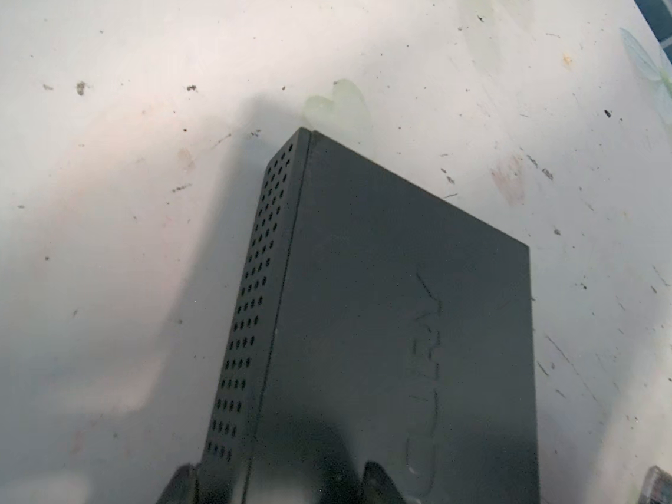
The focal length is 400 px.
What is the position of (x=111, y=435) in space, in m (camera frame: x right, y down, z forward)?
(-0.056, 0.043, 0.092)

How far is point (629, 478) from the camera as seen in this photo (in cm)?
20.9

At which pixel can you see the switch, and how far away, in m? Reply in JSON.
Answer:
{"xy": [401, 325], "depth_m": 0.118}

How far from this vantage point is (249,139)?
13.6cm

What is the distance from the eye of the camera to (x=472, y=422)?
124 millimetres

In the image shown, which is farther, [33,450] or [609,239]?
[609,239]

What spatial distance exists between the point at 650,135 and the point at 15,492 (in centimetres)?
41.8

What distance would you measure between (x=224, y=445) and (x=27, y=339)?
0.054m

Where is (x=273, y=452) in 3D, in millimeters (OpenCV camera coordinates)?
(-14, 40, 84)

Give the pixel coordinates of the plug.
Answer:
(664,500)

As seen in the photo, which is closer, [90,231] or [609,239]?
[90,231]

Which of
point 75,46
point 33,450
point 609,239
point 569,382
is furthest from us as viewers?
point 609,239

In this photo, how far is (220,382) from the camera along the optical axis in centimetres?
10.6

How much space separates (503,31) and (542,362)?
0.181m

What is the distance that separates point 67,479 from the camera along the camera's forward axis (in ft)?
0.278

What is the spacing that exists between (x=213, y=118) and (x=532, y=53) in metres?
0.227

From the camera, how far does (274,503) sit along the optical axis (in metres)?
0.082

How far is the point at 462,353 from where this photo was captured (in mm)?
131

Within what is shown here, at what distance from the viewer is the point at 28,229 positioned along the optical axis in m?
0.092
